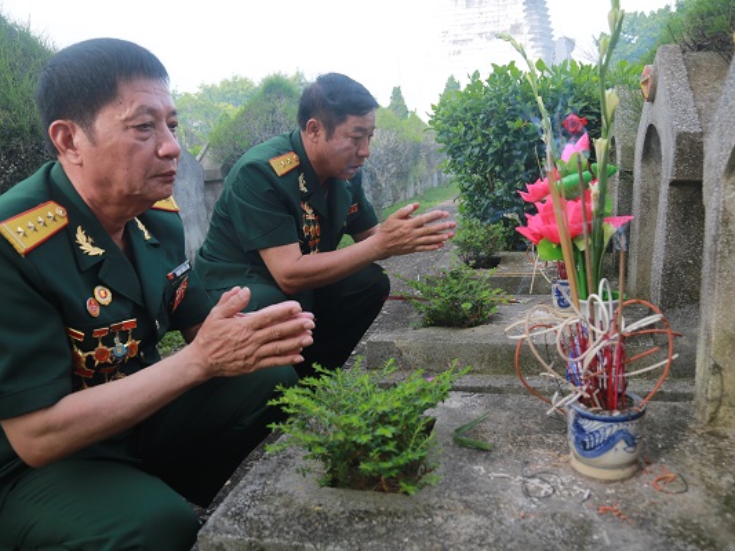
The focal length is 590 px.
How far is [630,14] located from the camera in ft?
169

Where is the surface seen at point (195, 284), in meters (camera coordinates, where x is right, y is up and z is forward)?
(-0.71, -0.04, 2.43)

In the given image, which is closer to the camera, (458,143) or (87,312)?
(87,312)

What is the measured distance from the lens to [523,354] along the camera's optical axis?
9.30 feet

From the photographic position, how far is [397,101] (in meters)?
30.0

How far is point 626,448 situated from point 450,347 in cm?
130

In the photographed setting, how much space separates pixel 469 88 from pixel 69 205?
4.13 meters

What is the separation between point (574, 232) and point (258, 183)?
1.74m

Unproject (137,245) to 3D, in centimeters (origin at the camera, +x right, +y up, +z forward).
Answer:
(-81, 10, 209)

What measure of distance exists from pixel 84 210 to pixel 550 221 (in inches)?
57.7

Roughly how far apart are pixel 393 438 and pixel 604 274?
291 cm

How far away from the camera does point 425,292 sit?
334 centimetres

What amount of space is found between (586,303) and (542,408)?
0.60 meters

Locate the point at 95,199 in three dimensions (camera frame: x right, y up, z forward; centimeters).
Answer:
(-86, 24, 188)

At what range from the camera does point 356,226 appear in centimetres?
377

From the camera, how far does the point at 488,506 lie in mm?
1642

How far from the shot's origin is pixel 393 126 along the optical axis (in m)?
14.9

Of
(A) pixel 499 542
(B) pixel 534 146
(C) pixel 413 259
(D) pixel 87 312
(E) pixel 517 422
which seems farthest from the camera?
(C) pixel 413 259

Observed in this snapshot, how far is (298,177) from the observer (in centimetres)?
319

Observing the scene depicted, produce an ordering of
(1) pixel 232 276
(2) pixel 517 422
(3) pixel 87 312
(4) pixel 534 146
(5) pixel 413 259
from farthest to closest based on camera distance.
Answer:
1. (5) pixel 413 259
2. (4) pixel 534 146
3. (1) pixel 232 276
4. (2) pixel 517 422
5. (3) pixel 87 312

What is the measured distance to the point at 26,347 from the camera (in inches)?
62.1

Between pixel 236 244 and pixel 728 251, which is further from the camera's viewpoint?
pixel 236 244

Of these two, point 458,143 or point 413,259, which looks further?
point 413,259
